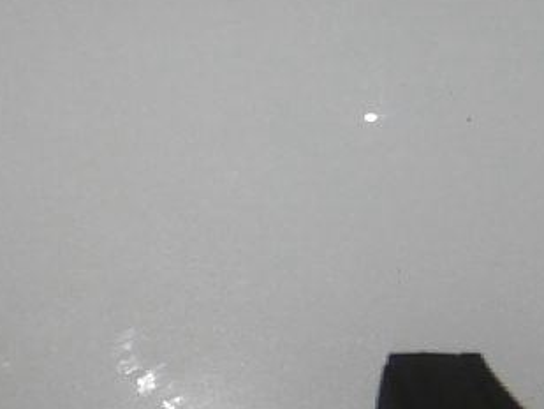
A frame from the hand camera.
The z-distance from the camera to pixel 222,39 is 64.3 centimetres.
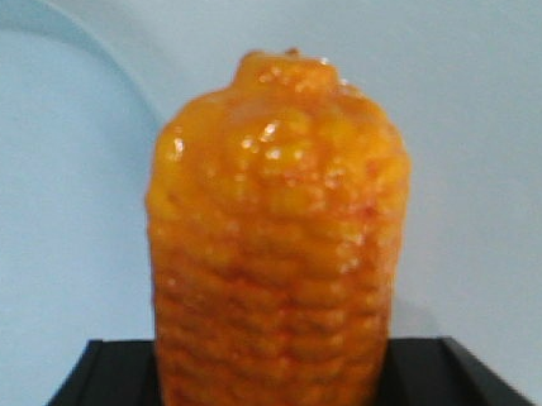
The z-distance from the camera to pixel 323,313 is 9.3 centimetres.
